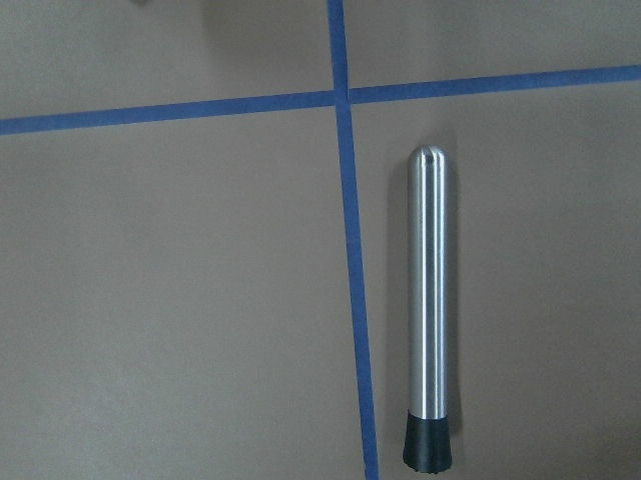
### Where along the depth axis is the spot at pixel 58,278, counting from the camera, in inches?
12.3 inches.

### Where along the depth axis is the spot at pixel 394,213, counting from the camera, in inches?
12.1 inches.

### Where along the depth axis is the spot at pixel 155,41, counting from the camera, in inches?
11.6 inches.

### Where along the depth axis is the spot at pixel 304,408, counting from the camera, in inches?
12.8 inches.

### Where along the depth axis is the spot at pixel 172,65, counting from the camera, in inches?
11.7 inches.

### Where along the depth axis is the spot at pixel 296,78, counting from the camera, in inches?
11.7 inches.

